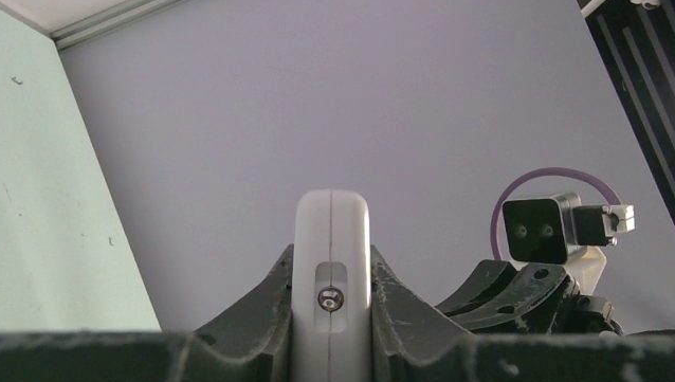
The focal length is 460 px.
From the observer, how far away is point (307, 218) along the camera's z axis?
3.82 inches

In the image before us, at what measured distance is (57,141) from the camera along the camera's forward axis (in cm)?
70.9

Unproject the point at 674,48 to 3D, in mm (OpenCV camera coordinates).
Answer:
(1546, -655, 2071)

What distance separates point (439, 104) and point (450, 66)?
2.95 inches

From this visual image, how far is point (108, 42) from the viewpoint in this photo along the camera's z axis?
0.89 meters

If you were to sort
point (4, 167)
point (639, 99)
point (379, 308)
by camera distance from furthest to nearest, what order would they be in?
point (639, 99) > point (4, 167) > point (379, 308)

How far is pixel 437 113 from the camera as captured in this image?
85.0 centimetres

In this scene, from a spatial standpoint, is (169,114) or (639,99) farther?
(639,99)

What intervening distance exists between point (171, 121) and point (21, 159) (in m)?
0.30

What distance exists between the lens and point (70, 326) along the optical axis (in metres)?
0.57

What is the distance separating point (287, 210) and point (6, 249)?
440 mm

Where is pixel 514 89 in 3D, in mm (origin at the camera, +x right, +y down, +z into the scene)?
(330, -189, 846)

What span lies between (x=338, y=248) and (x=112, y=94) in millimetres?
921

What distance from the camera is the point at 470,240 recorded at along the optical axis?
2.731ft

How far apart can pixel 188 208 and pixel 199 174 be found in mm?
69

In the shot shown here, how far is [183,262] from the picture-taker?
85.4 cm

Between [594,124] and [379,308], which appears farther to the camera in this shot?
[594,124]

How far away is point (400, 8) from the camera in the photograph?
866 mm

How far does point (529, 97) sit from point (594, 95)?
0.12 meters

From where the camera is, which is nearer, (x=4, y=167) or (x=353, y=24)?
(x=4, y=167)

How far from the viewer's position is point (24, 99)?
2.207ft

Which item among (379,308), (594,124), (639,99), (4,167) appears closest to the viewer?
(379,308)

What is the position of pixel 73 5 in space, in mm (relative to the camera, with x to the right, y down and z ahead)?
(-473, -331, 817)
